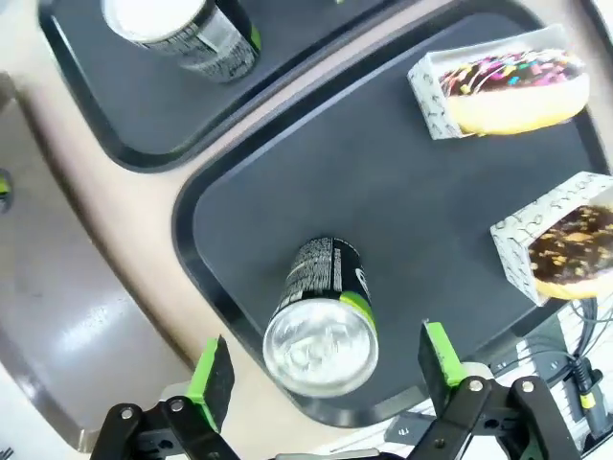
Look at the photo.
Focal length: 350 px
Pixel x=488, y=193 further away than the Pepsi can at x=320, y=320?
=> yes
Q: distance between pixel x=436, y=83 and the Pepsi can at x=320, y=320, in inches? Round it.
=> 6 in
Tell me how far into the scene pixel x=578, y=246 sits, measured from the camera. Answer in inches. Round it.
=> 7 in
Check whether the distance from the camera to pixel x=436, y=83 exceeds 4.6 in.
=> yes
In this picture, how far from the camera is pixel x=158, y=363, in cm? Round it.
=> 30 cm
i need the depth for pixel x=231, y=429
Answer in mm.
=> 319 mm
